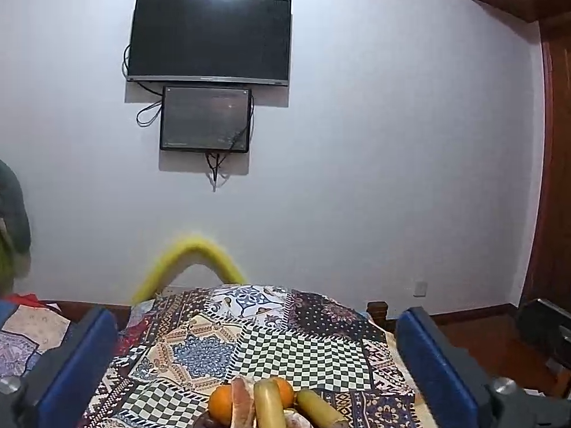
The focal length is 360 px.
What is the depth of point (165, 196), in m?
1.614
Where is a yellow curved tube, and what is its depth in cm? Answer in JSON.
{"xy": [191, 246], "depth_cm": 164.2}
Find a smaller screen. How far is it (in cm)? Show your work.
Position in the image: (206, 119)
Edges: (161, 119), (251, 122)
Size in pixels = √((251 - 161)² + (122 - 119)²) = 90 px
Actual size ≈ 39.9 cm
Distance from the camera = focal length · actual size / size in pixels = 360 · 39.9 / 90 = 159.6 cm
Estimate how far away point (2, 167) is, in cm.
136.2
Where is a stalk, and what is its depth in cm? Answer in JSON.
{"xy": [270, 419], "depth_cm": 41.6}
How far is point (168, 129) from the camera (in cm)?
149.0
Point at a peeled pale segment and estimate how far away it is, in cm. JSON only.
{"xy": [299, 425], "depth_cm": 41.9}
